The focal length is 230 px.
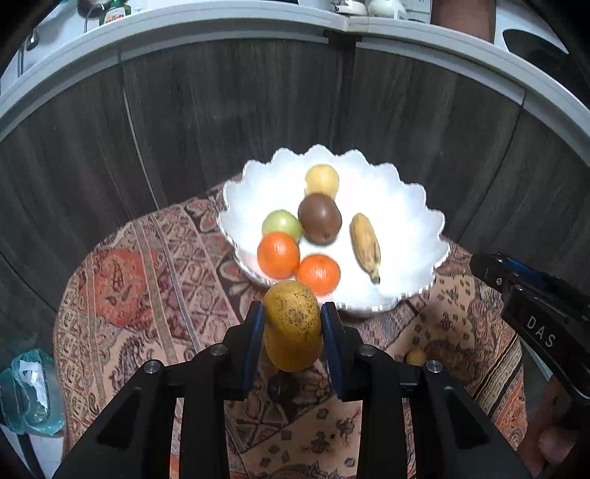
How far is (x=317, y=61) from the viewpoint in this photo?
1.153 feet

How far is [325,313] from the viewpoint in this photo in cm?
10.7

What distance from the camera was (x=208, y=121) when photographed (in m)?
0.33

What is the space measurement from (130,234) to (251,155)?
28.3 centimetres

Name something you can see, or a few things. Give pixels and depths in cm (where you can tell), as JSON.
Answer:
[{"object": "patterned round table", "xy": [147, 279], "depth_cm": 24.7}, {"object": "white countertop", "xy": [221, 10]}, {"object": "plastic bag", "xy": [31, 390]}, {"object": "speckled yellow fruit", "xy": [292, 325], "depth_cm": 10.6}, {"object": "green fruit", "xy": [281, 223], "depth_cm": 25.6}, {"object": "small banana", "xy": [364, 245], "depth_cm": 26.3}]

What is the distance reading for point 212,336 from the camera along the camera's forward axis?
212 mm

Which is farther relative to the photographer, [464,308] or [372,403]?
[464,308]

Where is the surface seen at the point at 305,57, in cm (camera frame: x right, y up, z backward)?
(2.5, 38.6, -33.3)

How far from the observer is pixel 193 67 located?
0.25 meters

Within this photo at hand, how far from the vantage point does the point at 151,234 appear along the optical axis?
0.971ft

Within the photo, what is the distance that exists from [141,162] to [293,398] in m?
0.41

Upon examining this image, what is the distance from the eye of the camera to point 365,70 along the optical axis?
13.43 inches

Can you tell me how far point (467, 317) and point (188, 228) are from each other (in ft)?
1.34

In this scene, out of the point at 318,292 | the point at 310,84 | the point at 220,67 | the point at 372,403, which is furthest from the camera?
the point at 310,84

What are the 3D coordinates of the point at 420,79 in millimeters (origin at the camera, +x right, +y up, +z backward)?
(223, 299, -264)

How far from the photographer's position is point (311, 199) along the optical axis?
270mm

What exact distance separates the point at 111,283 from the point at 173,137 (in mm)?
256

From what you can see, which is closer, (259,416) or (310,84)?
(259,416)
